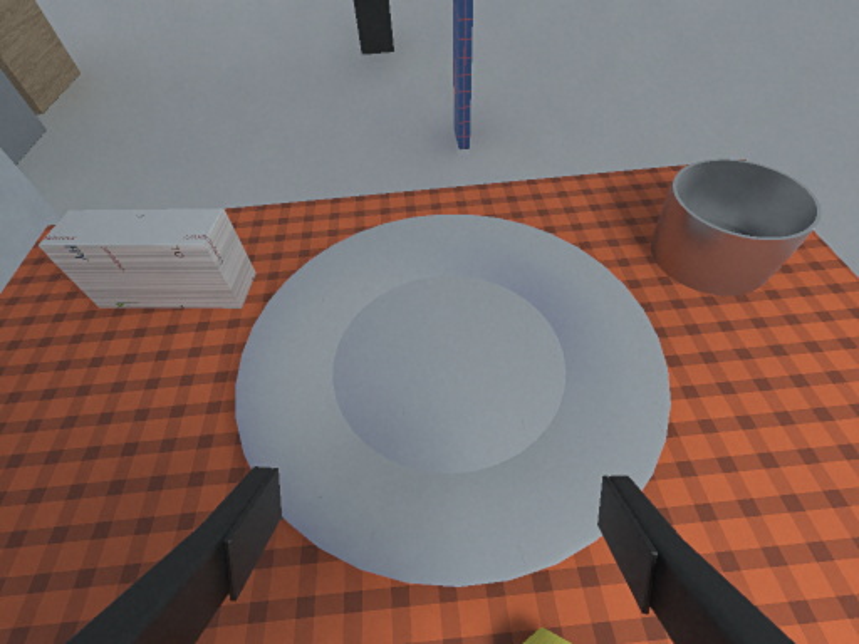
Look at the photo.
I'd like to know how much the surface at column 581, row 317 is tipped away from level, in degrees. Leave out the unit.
16
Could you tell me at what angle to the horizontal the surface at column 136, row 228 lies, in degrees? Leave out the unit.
0
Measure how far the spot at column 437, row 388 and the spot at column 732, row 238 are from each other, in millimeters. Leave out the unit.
189
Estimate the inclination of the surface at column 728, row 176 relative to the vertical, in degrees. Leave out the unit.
1
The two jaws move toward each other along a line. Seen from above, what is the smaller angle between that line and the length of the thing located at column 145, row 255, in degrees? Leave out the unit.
1
